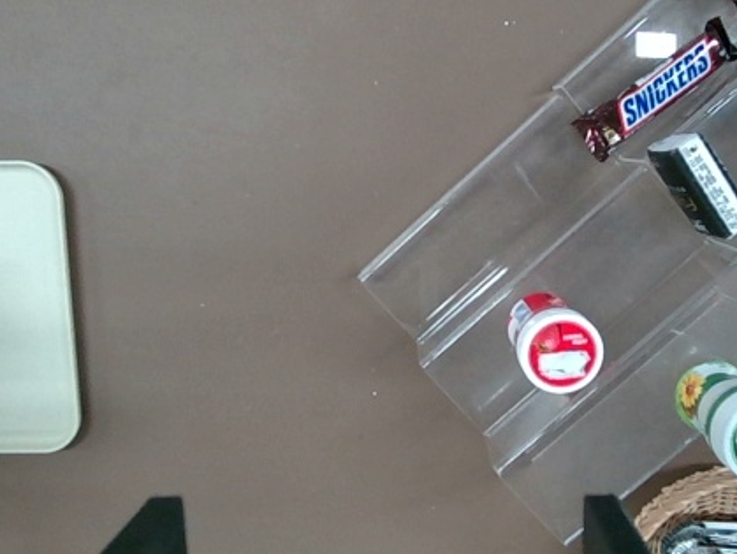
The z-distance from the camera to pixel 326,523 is 66.2 centimetres.
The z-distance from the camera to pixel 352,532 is 66.2 centimetres.
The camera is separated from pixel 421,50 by 58.1 centimetres.
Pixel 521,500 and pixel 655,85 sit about 36.4 centimetres from each other.
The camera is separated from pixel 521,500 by 60.7 centimetres.
